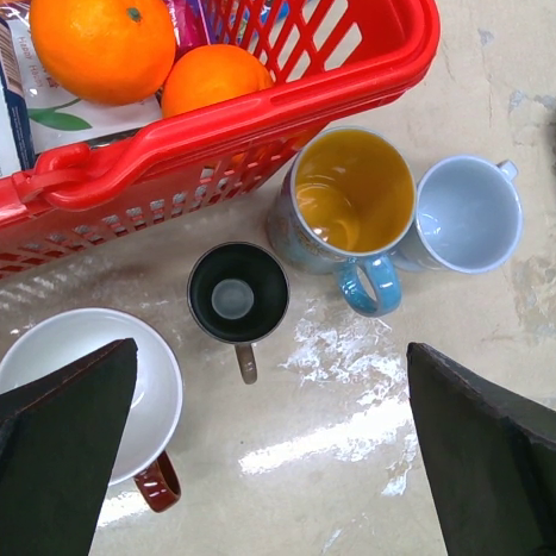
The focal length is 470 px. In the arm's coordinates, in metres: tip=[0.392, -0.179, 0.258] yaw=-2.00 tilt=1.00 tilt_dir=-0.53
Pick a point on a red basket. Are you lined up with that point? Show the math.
Red basket: pixel (205, 127)
Spot straight below the gripper: (239, 346)
Offset right in the image ≈ -0.023 m
Offset up in the image ≈ 0.072 m
Image right, in the arm's axes = (cos(yaw), sin(yaw)) = (cos(-2.00), sin(-2.00)) = (-0.416, -0.909)
Image up, in the arm's axes = (-sin(yaw), cos(yaw)) = (0.909, -0.416)
Move = offset right × image right + offset up × image up = -0.023 × (-0.416, -0.909) + 0.072 × (0.909, -0.416) = (0.075, -0.009) m
Goal = tip + move = (0.392, -0.179) + (0.075, -0.009) = (0.467, -0.188) m
Distance to move = √(0.075² + (-0.009)²) = 0.076 m
Lined up (within 0.02 m)? 0.076 ≥ 0.02, so no
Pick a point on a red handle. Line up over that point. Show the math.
Red handle: pixel (158, 483)
Spot straight below the gripper: (239, 346)
Offset right in the image ≈ -0.050 m
Offset up in the image ≈ -0.089 m
Image right, in the arm's axes = (cos(yaw), sin(yaw)) = (cos(-2.00), sin(-2.00)) = (-0.416, -0.909)
Image up, in the arm's axes = (-sin(yaw), cos(yaw)) = (0.909, -0.416)
Move = offset right × image right + offset up × image up = -0.050 × (-0.416, -0.909) + (-0.089) × (0.909, -0.416) = (-0.060, 0.082) m
Goal = tip + move = (0.392, -0.179) + (-0.060, 0.082) = (0.332, -0.097) m
Distance to move = √((-0.060)² + 0.082²) = 0.102 m
Lined up to begin with (within 0.02 m)? 0.102 ≥ 0.02, so no
